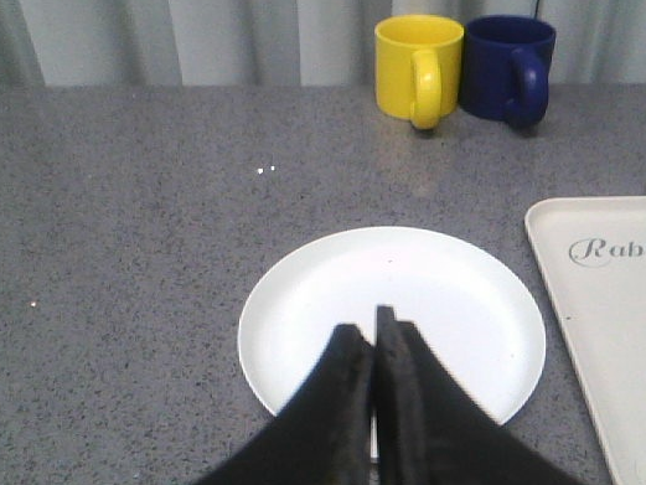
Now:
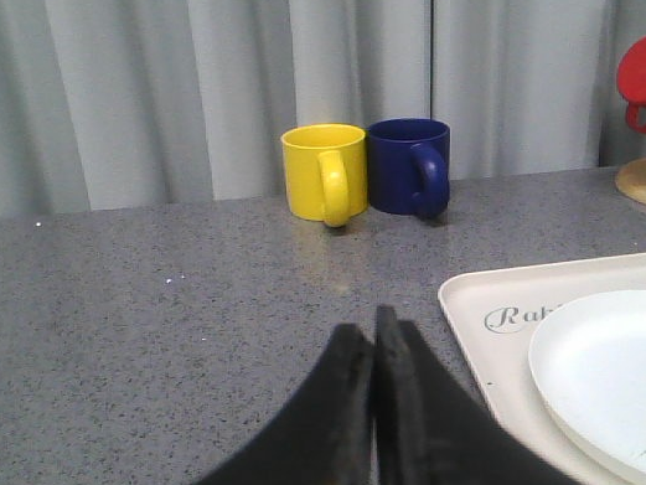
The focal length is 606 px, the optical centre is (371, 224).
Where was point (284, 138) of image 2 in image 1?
[378, 29]
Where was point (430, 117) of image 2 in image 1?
[536, 13]
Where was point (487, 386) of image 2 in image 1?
[566, 320]
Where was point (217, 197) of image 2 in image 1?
[304, 82]
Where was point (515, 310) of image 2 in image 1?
[602, 243]
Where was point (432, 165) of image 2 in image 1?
[532, 74]
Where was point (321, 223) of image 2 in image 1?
[408, 123]
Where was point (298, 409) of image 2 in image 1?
on the gripper
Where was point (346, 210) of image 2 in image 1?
[436, 114]
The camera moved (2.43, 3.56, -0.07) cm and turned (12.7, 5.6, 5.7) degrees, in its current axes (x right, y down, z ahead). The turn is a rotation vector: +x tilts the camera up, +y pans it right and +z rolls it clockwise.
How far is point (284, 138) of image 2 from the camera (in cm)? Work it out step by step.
Same point in image 1: (378, 29)
Lens distortion: small
Without the rotation = (378, 29) rotated by (-12.7, -5.6, -5.7) degrees = (307, 172)
Disparity in y = 172 − 138 = 34 px
Pixels from centre = 172 − 224 = -52 px
Depth = (focal length × move down − pixels from centre × move ahead) ÷ disparity = (606 × 3.56 − (-52) × (-0.07)) ÷ 34 = (2157.36 − 3.64) ÷ 34 = 2153.72 ÷ 34 = 63.3 cm
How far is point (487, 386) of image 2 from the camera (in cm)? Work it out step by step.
Same point in image 1: (566, 320)
Lens distortion: small
Without the rotation = (566, 320) rotated by (-12.7, -5.6, -5.7) degrees = (527, 442)
Disparity in y = 442 − 386 = 56 px
Pixels from centre = 442 − 224 = 218 px
Depth = (focal length × move down − pixels from centre × move ahead) ÷ disparity = (606 × 3.56 − 218 × (-0.07)) ÷ 56 = (2157.36 − (-15.26)) ÷ 56 = 2172.62 ÷ 56 = 38.8 cm
